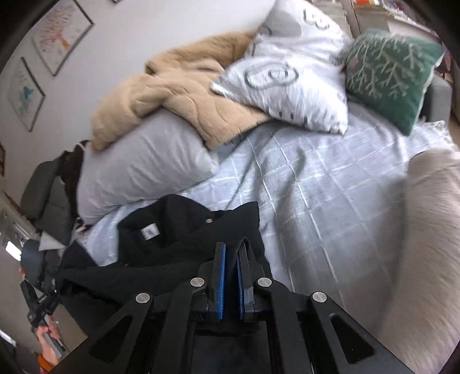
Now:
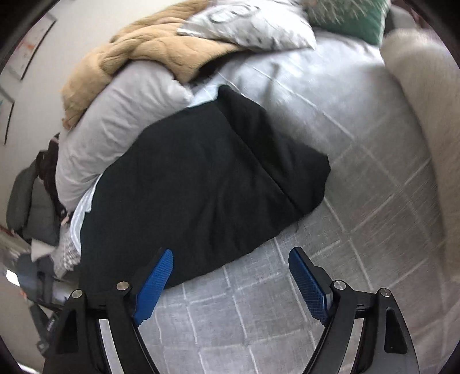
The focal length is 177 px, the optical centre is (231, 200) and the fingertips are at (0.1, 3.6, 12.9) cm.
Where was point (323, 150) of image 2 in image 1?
[310, 285]
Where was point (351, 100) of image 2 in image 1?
[352, 238]
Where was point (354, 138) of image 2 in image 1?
[337, 283]
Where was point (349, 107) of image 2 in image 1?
[347, 248]
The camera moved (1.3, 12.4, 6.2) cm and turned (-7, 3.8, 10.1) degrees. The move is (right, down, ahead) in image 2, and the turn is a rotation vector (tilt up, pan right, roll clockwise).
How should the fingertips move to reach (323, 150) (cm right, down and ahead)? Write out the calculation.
Same point in image 1: (310, 285)
Lens distortion: too large to triangulate
Depth by eye ≈ 17.4 cm
Right of the camera ≈ 10.4 cm
Down from the camera ≈ -5.6 cm
From the fingertips = (right, down, depth) - fingertips = (10.4, -5.6, 17.4) - (0.1, 3.6, 12.9) = (10.3, -9.2, 4.5) cm
Would closing now pinch that exact spot? no
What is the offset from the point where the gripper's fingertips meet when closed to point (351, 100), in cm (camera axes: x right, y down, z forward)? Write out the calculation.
Same point in image 1: (352, 238)
Lens distortion: too large to triangulate
Depth by eye ≈ 14.4 cm
Right of the camera ≈ 13.8 cm
Down from the camera ≈ -11.6 cm
From the fingertips = (right, down, depth) - fingertips = (13.8, -11.6, 14.4) - (0.1, 3.6, 12.9) = (13.7, -15.2, 1.5) cm
Would closing now pinch that exact spot? no
